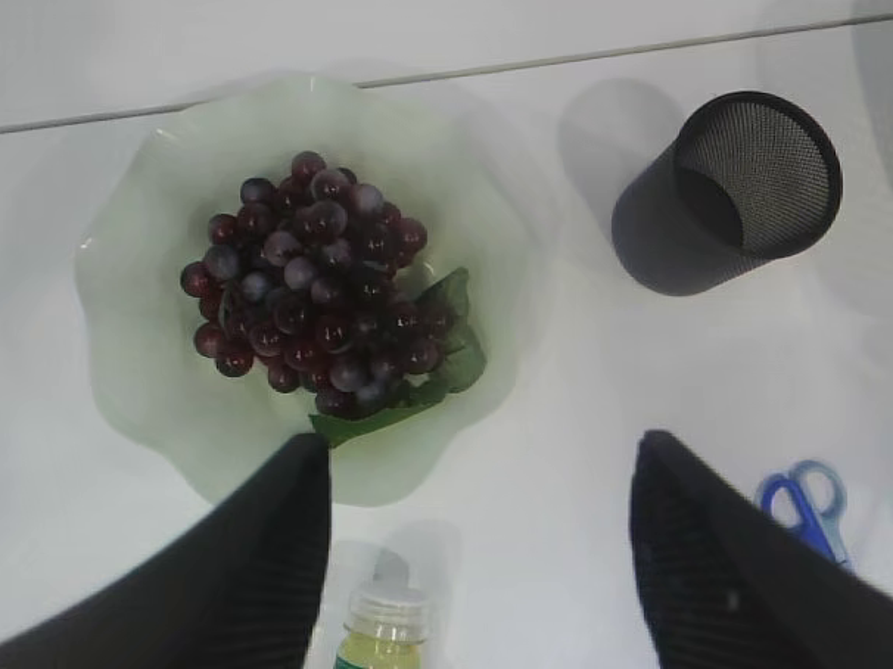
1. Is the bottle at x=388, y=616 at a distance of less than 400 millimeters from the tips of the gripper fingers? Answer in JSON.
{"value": true}
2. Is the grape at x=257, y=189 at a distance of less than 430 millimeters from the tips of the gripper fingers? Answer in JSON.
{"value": true}
